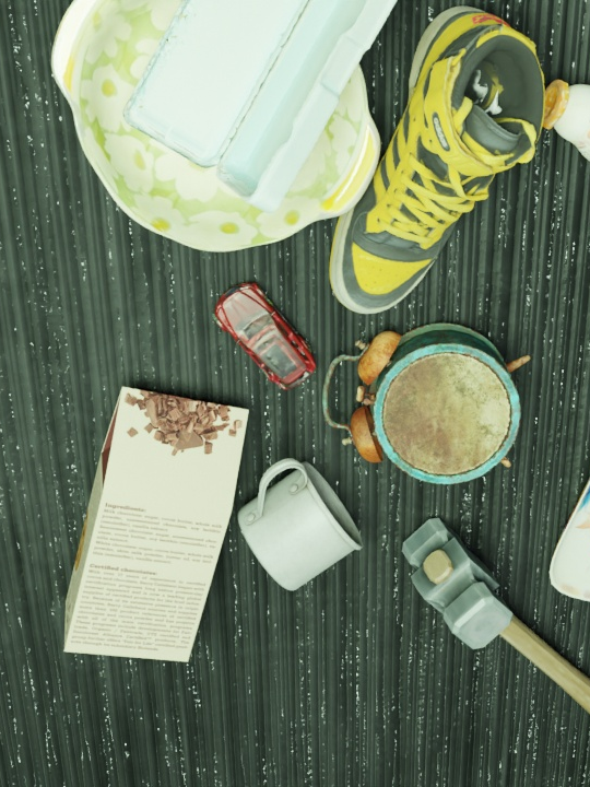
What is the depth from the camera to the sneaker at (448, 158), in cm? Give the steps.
Edge pixels: (499, 17), (363, 313)
Physical span across the line of sight ≈ 23.1 cm
Span in the image = √((499 - 363)² + (313 - 17)²) = 326 px
Focal length ≈ 1000 px
Depth = focal length × physical span / span in the image = 1000 × 23.1 / 326 = 70.9 cm
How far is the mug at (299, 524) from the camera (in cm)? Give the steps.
Edge pixels: (266, 469), (330, 567)
Physical span across the line of sight ≈ 9.3 cm
Span in the image = √((330 - 266)² + (567 - 469)²) = 117 px
Depth = focal length × physical span / span in the image = 1000 × 9.3 / 117 = 79.5 cm
